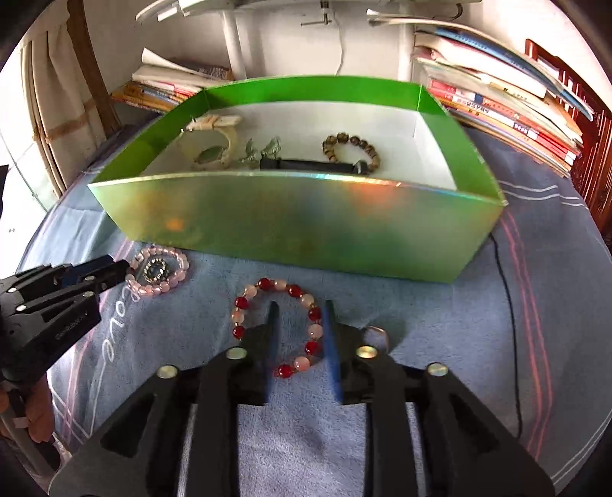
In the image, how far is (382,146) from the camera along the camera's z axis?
0.228 meters

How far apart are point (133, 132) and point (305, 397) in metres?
0.599

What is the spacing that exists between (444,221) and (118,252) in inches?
10.11

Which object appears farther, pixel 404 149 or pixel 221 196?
pixel 404 149

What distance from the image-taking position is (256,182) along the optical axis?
0.098m

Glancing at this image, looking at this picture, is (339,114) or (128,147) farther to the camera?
(339,114)

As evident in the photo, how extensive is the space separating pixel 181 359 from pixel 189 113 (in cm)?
26.1

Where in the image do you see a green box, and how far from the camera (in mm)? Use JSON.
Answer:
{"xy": [291, 226], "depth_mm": 118}

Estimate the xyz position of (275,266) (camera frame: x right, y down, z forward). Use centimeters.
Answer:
(-1.8, 1.2, 15.3)

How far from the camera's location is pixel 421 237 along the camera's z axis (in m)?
0.103

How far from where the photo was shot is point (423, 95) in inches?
7.27

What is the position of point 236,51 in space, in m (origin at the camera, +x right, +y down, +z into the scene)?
(-0.133, -0.401, 0.337)

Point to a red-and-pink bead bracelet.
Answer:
(310, 317)

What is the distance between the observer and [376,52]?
0.348 meters

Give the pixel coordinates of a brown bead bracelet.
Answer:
[352, 147]

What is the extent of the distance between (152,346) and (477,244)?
0.202 meters

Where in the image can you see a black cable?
(510,306)

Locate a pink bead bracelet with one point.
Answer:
(168, 285)

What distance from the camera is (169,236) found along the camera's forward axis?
0.156 m

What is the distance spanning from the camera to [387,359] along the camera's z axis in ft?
0.236

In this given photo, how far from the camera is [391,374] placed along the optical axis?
0.065 m

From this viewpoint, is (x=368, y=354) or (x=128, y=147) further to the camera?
(x=128, y=147)
